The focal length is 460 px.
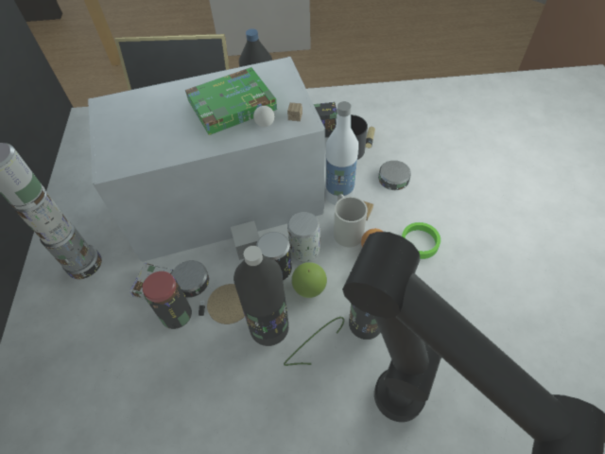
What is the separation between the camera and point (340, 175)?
1117 mm

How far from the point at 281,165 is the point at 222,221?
0.691 ft

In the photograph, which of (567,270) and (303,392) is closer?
(303,392)

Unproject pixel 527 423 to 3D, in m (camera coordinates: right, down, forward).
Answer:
(0.279, 0.243, 0.571)

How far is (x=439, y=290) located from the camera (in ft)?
3.492

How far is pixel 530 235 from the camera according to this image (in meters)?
1.144

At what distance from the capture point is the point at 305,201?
113.7 cm

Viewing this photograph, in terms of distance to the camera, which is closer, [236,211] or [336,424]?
[336,424]

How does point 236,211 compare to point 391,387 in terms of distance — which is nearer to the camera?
point 391,387

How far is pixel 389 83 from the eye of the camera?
149.4 centimetres

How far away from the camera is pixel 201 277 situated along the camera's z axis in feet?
3.491

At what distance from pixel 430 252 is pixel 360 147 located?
0.359 metres

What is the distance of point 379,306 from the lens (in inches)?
22.76

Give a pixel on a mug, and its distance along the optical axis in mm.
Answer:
[349,212], 1144 mm

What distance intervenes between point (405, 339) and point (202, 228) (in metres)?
0.605

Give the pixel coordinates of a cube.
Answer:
[245,236]

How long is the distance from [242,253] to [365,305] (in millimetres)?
563

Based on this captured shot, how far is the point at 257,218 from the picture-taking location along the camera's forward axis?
3.721 ft

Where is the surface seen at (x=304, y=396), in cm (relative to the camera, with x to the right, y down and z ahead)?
(0.5, 34.5, 93.8)

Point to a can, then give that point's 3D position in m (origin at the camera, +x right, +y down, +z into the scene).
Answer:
(394, 175), at (0.244, -0.137, 1.223)
